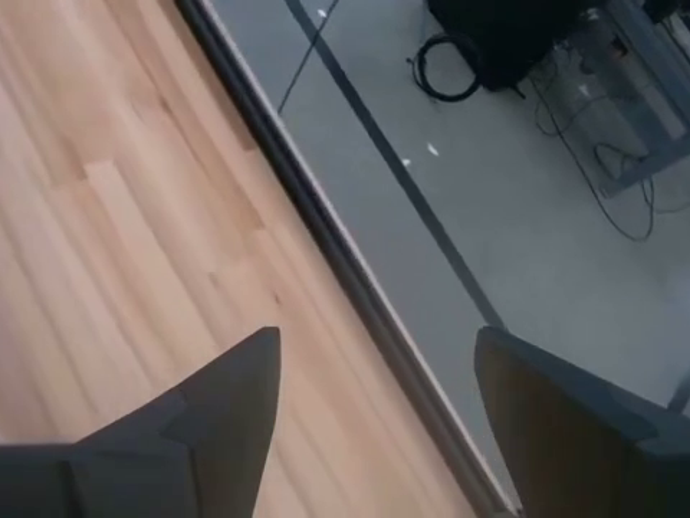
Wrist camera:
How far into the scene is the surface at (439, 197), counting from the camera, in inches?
72 in from the camera.

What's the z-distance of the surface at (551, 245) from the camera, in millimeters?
That's 2070 mm.

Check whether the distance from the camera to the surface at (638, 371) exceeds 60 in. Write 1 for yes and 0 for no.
1

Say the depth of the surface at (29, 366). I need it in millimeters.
Somewhere near 306 mm.

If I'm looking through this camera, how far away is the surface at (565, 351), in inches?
Looks like 74 in.

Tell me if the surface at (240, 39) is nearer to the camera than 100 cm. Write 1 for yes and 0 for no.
0

